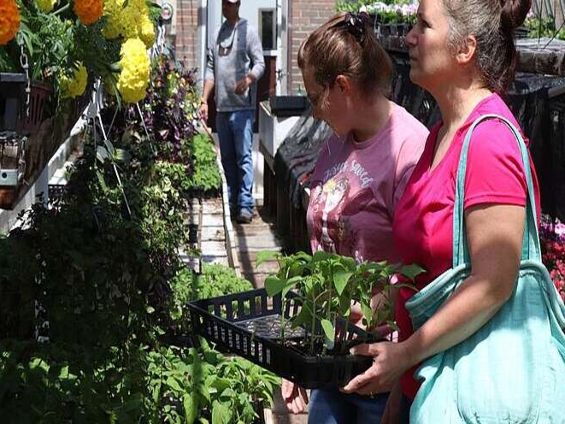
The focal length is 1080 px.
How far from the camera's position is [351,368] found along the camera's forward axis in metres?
2.16

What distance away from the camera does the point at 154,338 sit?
4408 mm

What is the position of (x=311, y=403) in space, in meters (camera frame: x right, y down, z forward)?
(0.08, 0.50, 2.82)

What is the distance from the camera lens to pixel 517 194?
1967 mm

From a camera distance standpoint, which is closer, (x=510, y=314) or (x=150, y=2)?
(x=510, y=314)

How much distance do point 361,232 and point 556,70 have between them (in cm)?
318

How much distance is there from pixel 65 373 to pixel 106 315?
1.23 ft

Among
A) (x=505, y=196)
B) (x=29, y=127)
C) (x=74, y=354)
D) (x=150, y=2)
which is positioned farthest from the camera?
(x=150, y=2)

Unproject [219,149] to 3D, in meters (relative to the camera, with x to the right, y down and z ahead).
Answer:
(-0.63, -0.63, 10.80)

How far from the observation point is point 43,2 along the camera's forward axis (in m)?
2.79

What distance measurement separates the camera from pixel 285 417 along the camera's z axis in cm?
477

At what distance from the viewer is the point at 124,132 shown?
6.44 metres

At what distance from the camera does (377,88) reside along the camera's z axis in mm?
2767

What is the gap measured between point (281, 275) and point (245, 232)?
7.44m

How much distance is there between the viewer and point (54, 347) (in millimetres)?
3691

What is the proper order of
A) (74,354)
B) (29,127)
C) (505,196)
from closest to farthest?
(505,196), (29,127), (74,354)

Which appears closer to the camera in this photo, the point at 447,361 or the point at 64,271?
the point at 447,361

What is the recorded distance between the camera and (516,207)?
1965 mm

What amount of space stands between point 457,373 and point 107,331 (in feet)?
7.35

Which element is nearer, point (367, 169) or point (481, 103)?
point (481, 103)

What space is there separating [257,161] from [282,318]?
10.6 m

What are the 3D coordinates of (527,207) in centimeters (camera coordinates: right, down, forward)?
(46, -1, 202)

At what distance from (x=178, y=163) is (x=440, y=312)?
4.92m
